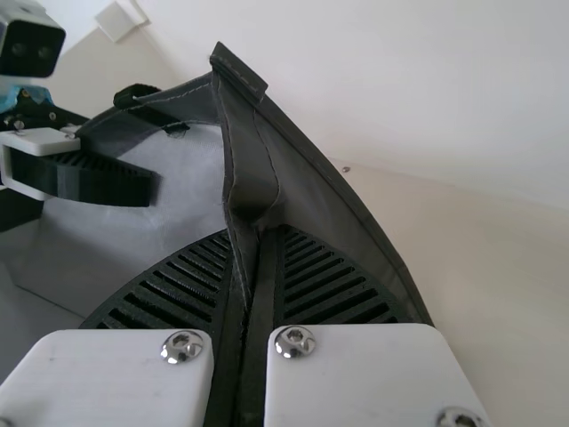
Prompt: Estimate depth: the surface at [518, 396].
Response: 34.9 cm

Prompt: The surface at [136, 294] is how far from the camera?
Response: 8.2 cm

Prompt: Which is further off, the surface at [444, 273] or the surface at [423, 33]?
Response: The surface at [444, 273]

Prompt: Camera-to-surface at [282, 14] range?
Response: 50.3 cm

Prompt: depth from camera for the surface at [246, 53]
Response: 63.0 cm

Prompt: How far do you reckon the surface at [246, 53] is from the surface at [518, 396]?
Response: 63.0 cm

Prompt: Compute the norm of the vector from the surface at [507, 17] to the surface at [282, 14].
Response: 29.7 cm

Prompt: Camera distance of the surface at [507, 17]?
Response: 32.3 cm

